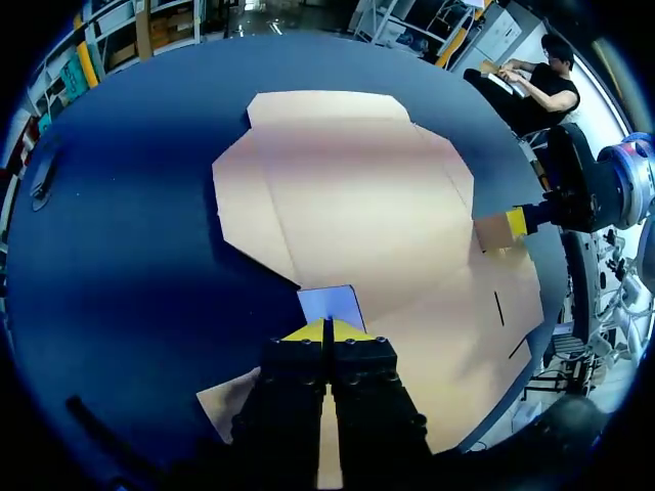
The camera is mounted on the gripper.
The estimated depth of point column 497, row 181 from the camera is 25.0 centimeters.
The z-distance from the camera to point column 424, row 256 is 16.5 centimeters.
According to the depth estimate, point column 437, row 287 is 16.0 centimeters from the camera.
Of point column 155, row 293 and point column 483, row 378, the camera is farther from point column 483, row 378.
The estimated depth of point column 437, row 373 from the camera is 13.7 centimeters.
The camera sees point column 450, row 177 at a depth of 20.7 centimeters.
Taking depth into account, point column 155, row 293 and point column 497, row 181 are 42.2 centimeters apart.
